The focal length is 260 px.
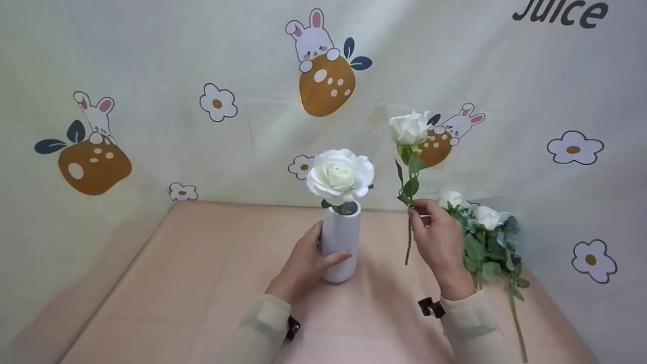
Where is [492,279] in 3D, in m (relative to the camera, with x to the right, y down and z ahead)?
(0.410, 0.248, 0.657)

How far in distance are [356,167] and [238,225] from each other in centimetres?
49.3

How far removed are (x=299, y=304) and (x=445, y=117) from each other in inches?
21.34

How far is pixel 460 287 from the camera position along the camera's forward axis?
415 mm

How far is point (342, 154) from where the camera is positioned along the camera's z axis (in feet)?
1.242

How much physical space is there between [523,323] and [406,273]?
25.5 cm

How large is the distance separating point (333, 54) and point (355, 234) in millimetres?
371

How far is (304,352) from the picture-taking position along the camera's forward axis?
0.491 metres

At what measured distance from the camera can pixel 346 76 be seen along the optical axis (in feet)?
1.743

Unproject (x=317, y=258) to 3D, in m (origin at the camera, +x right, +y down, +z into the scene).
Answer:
(-0.021, 0.154, 0.521)

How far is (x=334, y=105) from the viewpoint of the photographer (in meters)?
0.573

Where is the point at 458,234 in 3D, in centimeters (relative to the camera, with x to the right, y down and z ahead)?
(21.9, 9.1, 44.3)

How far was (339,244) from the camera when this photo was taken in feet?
1.796

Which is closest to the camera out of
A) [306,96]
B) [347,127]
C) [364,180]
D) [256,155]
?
[364,180]

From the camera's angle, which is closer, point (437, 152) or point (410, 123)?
point (410, 123)

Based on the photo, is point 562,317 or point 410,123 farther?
point 562,317

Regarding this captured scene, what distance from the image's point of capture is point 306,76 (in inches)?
22.37

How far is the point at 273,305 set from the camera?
44.6cm

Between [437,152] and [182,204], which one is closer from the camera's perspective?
[437,152]

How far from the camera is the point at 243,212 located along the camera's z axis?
31.22 inches

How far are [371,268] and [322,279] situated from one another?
129 millimetres

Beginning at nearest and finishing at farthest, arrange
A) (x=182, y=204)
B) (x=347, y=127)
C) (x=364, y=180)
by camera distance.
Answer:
(x=364, y=180)
(x=347, y=127)
(x=182, y=204)

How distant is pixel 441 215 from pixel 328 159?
0.229m
